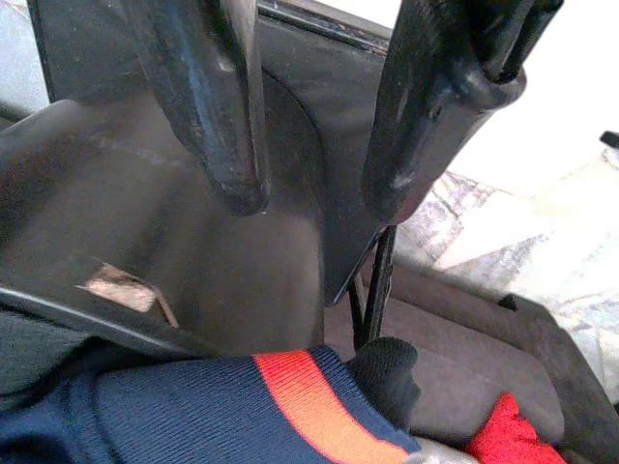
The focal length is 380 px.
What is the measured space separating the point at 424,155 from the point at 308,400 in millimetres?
72

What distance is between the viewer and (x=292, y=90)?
312 millimetres

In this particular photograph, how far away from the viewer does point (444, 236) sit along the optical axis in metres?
0.86

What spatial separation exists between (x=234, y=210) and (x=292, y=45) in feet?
0.76

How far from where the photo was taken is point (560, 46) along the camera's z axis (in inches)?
22.73

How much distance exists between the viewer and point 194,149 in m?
0.07

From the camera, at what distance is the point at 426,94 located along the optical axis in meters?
0.06

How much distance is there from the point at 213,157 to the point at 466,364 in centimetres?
69.0

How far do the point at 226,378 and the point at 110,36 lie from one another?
0.30 metres

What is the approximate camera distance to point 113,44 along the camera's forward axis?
30.0cm

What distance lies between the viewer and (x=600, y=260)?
86.3cm

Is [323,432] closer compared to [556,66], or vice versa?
[323,432]

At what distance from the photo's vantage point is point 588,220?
2.609 ft

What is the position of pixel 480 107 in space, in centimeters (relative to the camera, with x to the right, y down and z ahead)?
(2.6, -2.0, 5.9)

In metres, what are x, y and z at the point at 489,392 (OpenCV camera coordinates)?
(0.305, 0.264, 0.646)

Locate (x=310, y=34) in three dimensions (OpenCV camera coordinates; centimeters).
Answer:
(0.1, -14.8, 28.1)

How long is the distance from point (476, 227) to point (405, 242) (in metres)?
0.15

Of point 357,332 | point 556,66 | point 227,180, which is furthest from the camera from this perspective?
point 556,66

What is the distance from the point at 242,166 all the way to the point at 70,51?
0.32m

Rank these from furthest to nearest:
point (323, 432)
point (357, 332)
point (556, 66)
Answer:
point (556, 66)
point (357, 332)
point (323, 432)

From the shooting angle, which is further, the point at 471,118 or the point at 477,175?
the point at 477,175

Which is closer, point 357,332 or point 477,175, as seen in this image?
point 357,332

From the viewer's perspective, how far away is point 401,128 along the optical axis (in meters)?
0.07
